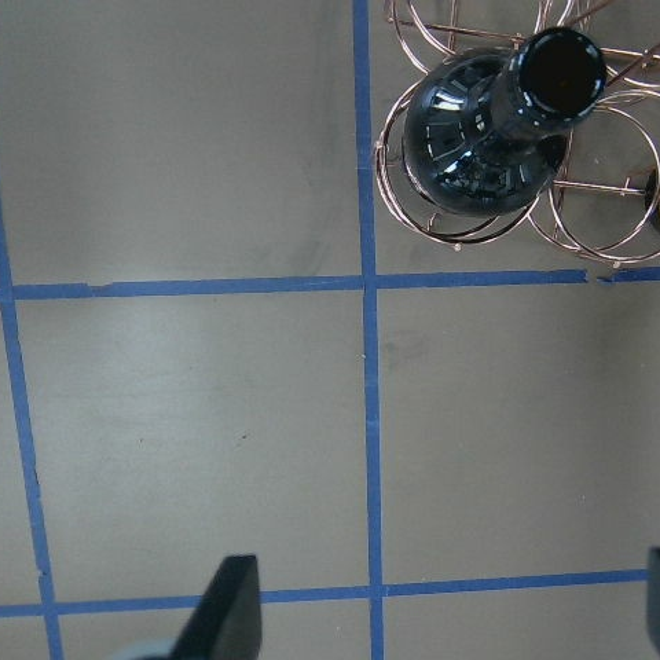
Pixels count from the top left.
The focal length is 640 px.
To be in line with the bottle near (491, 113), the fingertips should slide 0.8 in to the right.
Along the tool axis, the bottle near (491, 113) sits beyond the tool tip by 2.9 in.
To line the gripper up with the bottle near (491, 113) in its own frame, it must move 5.1 in up.
